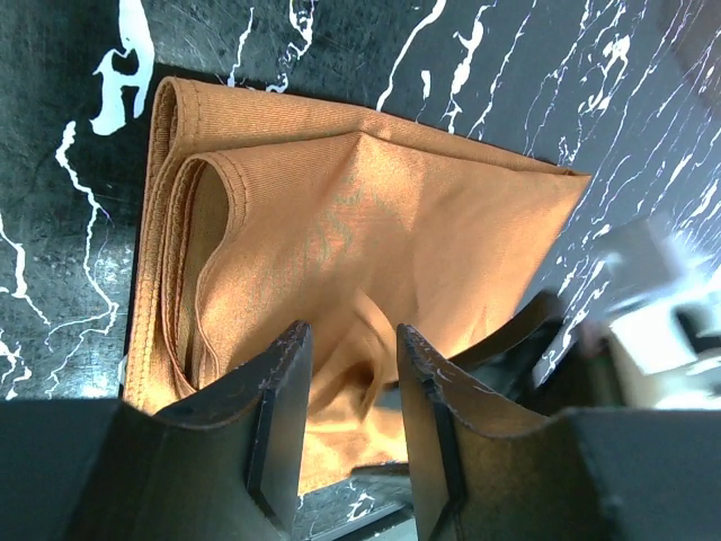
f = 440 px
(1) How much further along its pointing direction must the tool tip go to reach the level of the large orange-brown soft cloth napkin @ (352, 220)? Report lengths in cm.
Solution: 5.9 cm in the pointing direction.
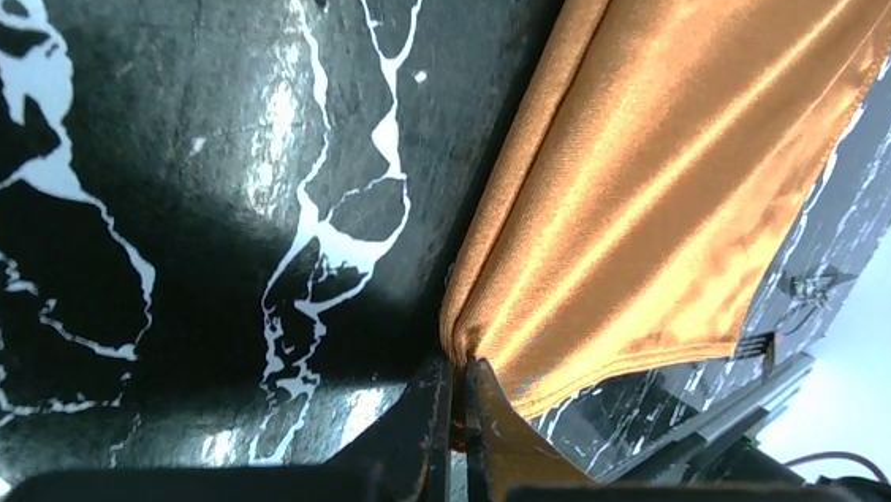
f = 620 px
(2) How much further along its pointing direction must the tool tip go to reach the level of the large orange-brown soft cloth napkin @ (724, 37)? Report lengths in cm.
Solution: 8.5 cm in the pointing direction.
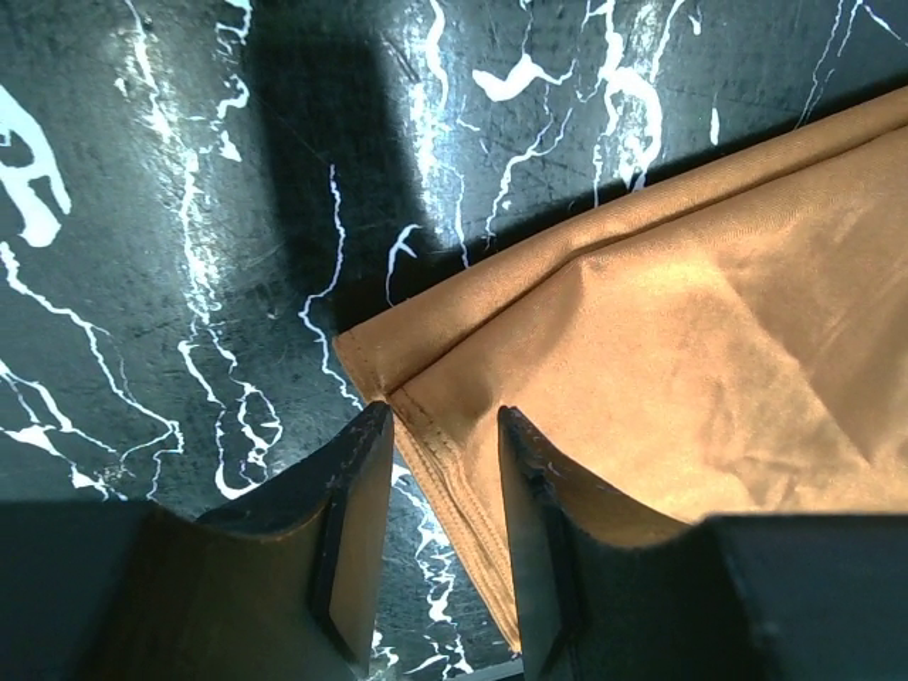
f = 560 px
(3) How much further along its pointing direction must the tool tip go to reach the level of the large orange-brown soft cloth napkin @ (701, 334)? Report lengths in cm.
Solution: 4.6 cm in the pointing direction.
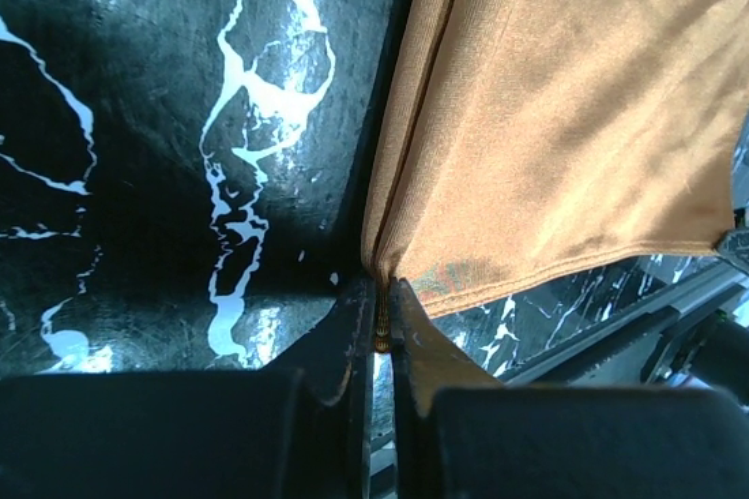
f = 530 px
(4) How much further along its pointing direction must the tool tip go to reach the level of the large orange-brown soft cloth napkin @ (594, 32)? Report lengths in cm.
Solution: 6.5 cm in the pointing direction.
